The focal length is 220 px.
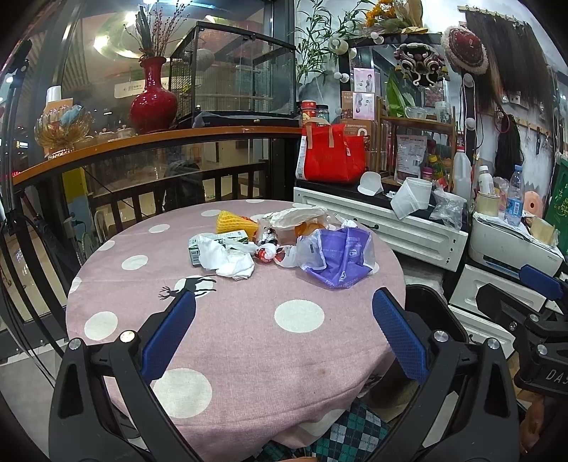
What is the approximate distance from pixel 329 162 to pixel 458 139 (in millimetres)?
626

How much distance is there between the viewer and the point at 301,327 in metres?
0.273

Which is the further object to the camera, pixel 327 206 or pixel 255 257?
pixel 327 206

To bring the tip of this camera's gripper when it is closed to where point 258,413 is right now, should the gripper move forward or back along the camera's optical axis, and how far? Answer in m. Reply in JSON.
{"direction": "forward", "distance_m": 0.026}

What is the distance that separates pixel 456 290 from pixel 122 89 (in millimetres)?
2237

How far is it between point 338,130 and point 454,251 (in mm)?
647

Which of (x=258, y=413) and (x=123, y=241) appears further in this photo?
(x=123, y=241)

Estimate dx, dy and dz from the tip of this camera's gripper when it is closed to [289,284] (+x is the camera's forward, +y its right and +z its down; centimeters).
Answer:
(23.4, 0.8, 5.8)

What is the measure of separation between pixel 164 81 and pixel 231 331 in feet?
4.274

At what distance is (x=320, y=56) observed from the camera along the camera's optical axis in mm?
1029

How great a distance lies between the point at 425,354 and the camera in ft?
0.193

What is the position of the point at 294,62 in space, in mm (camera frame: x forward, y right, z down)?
(958, 53, -931)

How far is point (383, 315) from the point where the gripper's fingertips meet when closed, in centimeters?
6.1

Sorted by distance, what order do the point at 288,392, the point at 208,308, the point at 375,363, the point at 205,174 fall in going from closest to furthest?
1. the point at 288,392
2. the point at 375,363
3. the point at 208,308
4. the point at 205,174

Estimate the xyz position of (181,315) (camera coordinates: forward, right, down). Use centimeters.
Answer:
(9.4, -5.1, 4.3)

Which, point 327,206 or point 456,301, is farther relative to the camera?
point 327,206

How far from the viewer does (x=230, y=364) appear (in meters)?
0.213

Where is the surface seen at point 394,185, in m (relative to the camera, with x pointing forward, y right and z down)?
(0.823, 0.460, -0.185)

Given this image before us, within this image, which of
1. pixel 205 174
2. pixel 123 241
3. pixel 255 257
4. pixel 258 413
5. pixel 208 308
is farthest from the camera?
pixel 205 174

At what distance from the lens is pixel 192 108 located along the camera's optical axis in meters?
0.699

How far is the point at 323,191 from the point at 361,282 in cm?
62.6

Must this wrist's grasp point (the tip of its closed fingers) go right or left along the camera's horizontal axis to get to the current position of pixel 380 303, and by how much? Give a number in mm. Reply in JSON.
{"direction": "right", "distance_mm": 50}

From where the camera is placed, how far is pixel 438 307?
504 millimetres

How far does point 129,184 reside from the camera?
1.032 m

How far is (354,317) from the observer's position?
284 millimetres

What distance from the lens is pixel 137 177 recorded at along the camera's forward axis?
1074mm

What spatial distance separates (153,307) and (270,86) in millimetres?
1323
